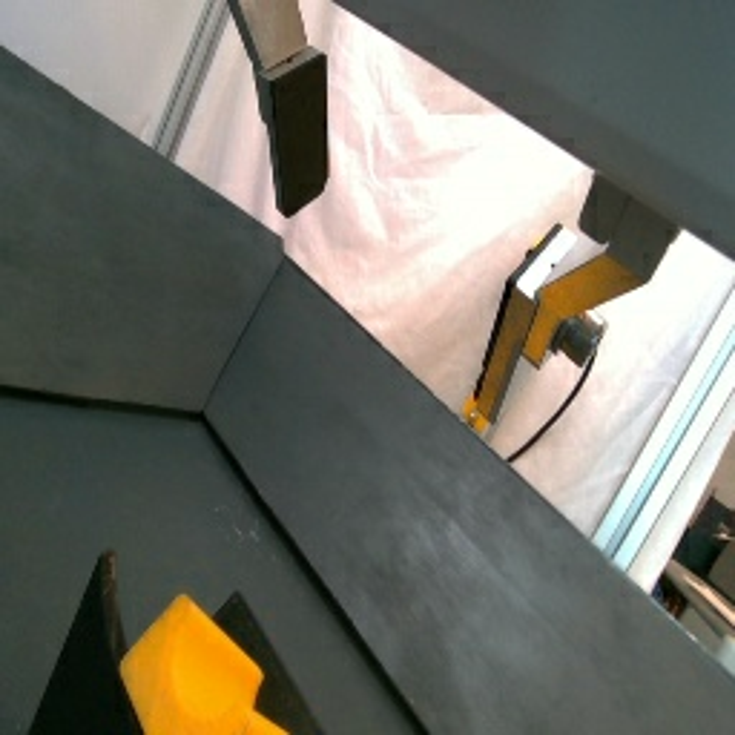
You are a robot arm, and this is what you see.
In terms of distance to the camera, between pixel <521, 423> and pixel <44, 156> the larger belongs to pixel <521, 423>.
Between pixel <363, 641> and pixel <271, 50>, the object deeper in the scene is pixel <363, 641>.
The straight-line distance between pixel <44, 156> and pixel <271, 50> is 34.8 cm.
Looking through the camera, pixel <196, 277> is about 49.5 cm away.
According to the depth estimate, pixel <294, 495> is 43.1 cm from the camera.
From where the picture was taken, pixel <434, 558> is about 40.1 cm away.
